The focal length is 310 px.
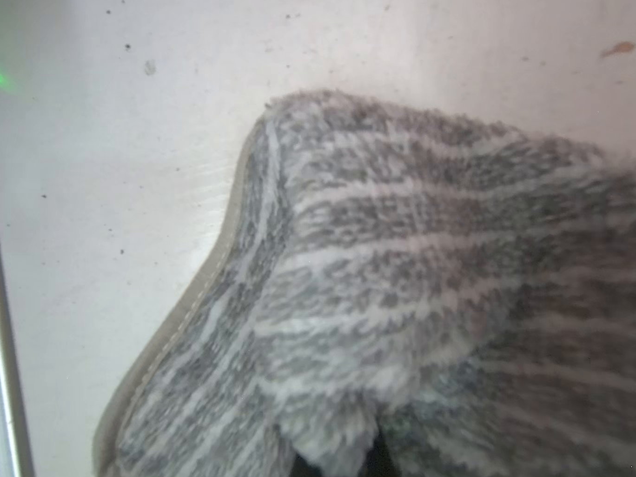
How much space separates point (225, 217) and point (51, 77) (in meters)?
0.085

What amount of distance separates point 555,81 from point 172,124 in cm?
13.2

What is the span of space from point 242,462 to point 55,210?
0.107 metres

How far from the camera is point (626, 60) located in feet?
0.312

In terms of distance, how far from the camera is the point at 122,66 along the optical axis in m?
0.119

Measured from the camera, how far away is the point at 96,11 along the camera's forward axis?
121 millimetres

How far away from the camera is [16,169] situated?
0.408 ft

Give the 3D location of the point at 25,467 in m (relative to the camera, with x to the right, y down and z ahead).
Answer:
(-0.105, 0.077, 0.122)

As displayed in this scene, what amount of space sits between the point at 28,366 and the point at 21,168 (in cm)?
6.8

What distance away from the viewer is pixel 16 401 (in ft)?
0.403

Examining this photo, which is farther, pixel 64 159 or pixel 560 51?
pixel 64 159

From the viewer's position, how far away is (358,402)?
66mm

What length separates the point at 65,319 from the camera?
12.0cm

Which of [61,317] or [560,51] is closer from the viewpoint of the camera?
[560,51]

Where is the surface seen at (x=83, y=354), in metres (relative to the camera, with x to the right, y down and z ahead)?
(-0.084, 0.039, 0.119)

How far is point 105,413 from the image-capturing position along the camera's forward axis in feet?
0.383
